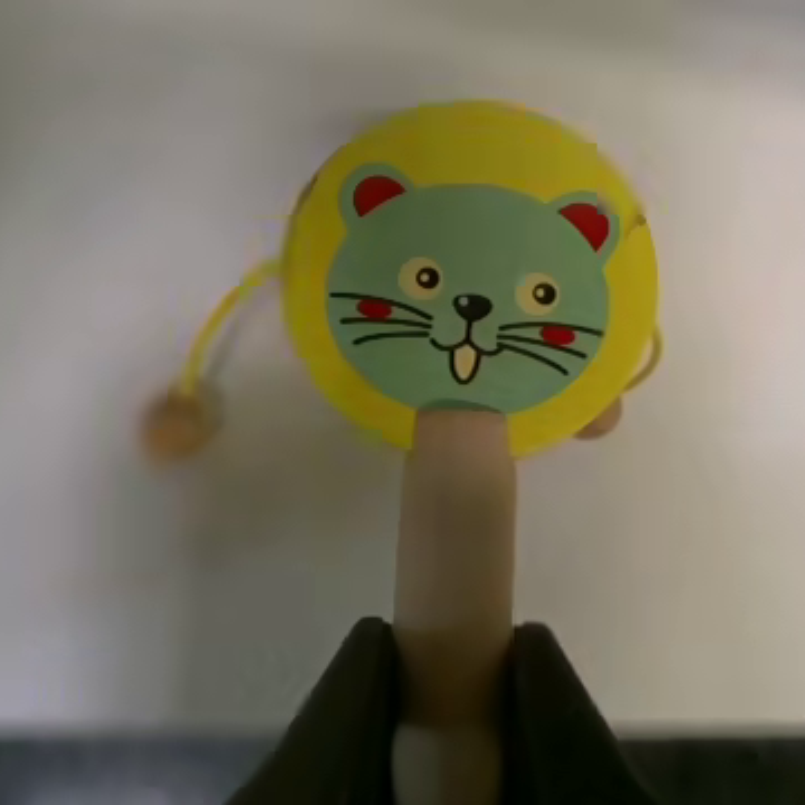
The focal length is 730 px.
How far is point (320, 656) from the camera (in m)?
0.134
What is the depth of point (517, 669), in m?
0.078
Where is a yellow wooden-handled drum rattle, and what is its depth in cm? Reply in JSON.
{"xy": [466, 267], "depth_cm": 8.9}
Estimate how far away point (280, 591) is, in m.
0.134
